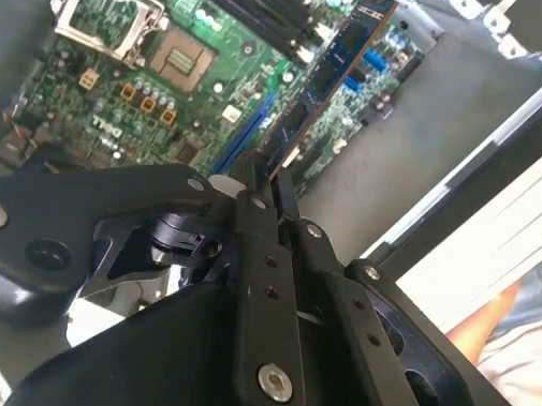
Which is farther from the spot the photo was taken from, pixel <206, 12> or the ram?
It would be pixel <206, 12>.
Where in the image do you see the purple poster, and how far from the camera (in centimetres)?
I can't spot any purple poster.
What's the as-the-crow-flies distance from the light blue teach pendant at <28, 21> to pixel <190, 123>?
I can't answer that: there isn't a light blue teach pendant in the photo.
